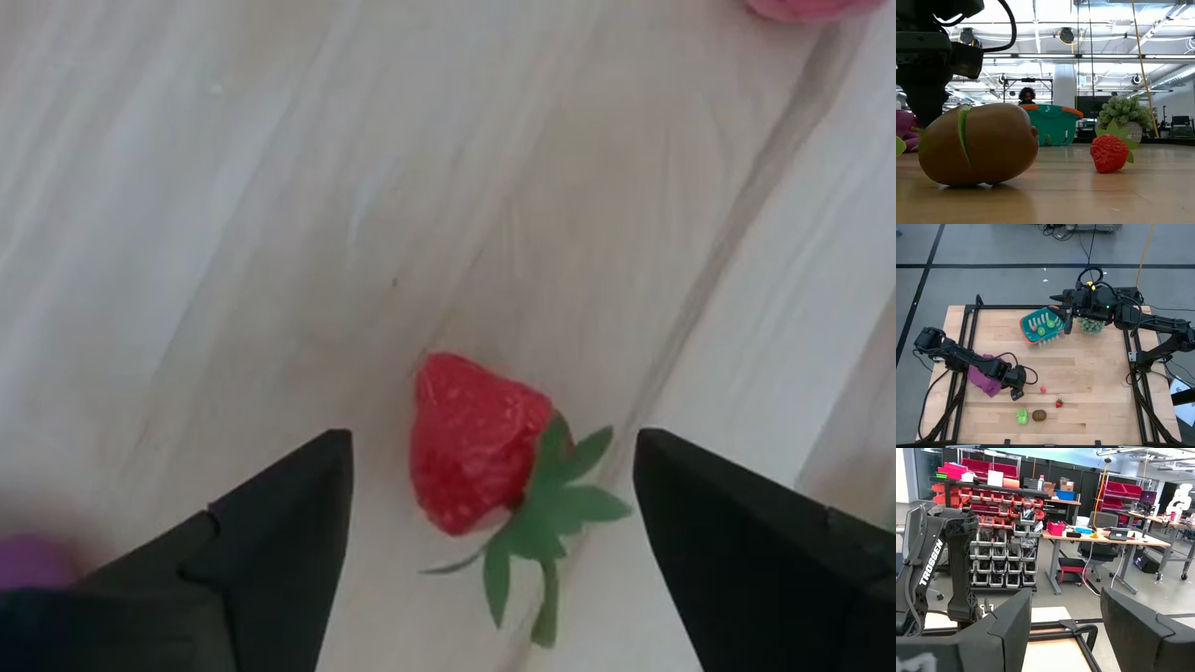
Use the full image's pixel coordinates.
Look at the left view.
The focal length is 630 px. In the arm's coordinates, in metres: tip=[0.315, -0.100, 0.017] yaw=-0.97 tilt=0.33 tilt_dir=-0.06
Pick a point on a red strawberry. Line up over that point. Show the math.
Red strawberry: at (482, 460)
Going straight down, the gripper lands at: (501, 462)
Error right in the image ≈ -0.005 m
Error up in the image ≈ 0.002 m
Image right, in the arm's axes = (cos(yaw), sin(yaw)) = (cos(-0.97), sin(-0.97)) = (0.565, -0.825)
Image up, in the arm's axes = (-sin(yaw), cos(yaw)) = (0.825, 0.565)
Move = error right · image right + error up · image up = -0.005 · (0.565, -0.825) + 0.002 · (0.825, 0.565) = (-0.001, 0.005) m
Target = tip + move = (0.315, -0.100) + (-0.001, 0.005) = (0.314, -0.095) m
Length of the move = √((-0.001)² + 0.005²) = 0.005 m
Already lined up (within 0.02 m)? 0.005 < 0.02, so yes
